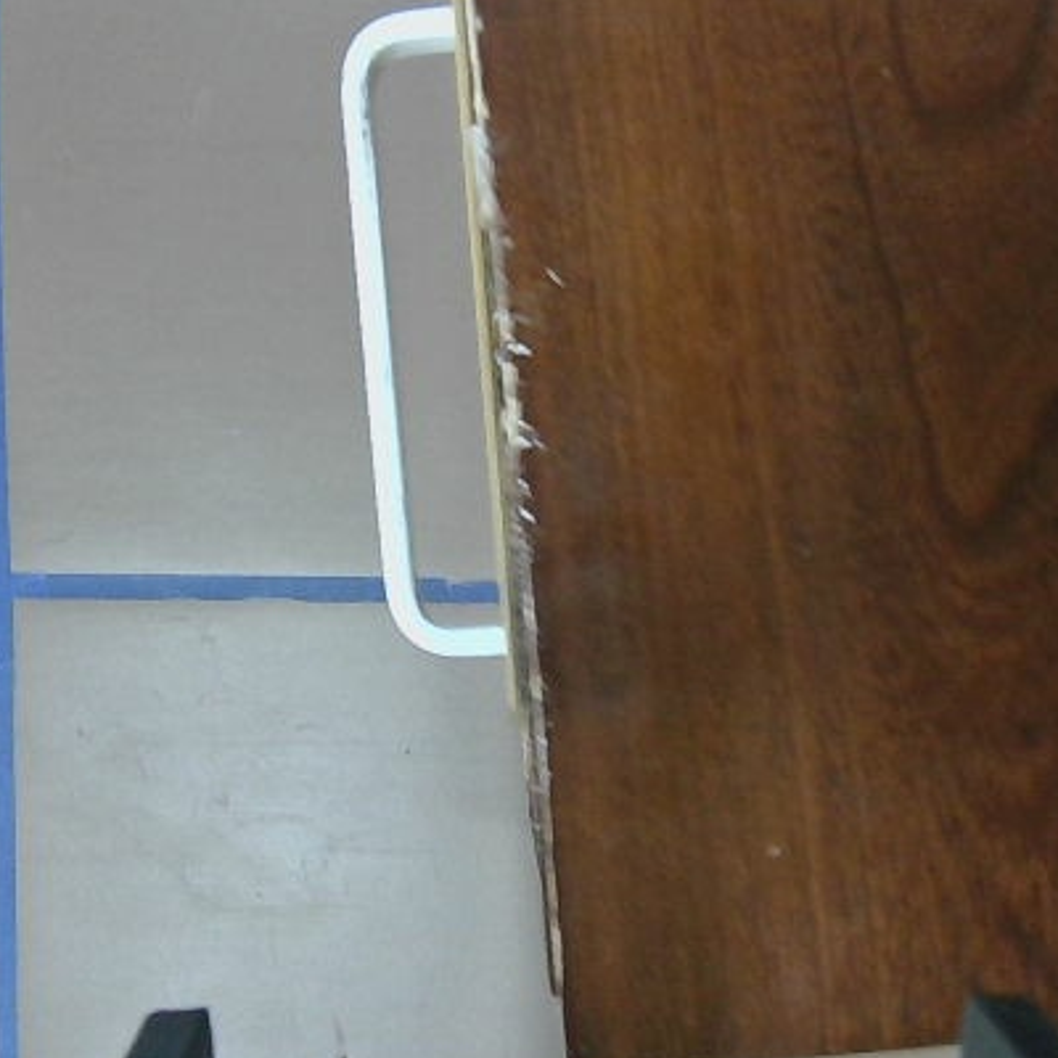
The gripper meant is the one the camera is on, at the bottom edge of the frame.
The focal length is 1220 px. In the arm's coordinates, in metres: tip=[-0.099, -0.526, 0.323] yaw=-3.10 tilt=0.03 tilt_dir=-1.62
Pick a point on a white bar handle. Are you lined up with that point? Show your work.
White bar handle: at (419, 30)
Going straight down, the gripper lands at: (537, 804)
Offset right in the image ~ -0.026 m
Offset up in the image ~ 0.192 m
Image right, in the arm's axes = (cos(yaw), sin(yaw)) = (cos(-3.10), sin(-3.10)) = (-0.999, -0.042)
Image up, in the arm's axes = (-sin(yaw), cos(yaw)) = (0.042, -0.999)
Move = offset right * image right + offset up * image up = -0.026 * (-0.999, -0.042) + 0.192 * (0.042, -0.999) = (0.034, -0.191) m
New position = tip + move = (-0.099, -0.526) + (0.034, -0.191) = (-0.065, -0.717) m
Length of the move = sqrt(0.034**2 + (-0.191)**2) = 0.194 m
Lined up (within 0.02 m)? 0.194 >= 0.02, so no
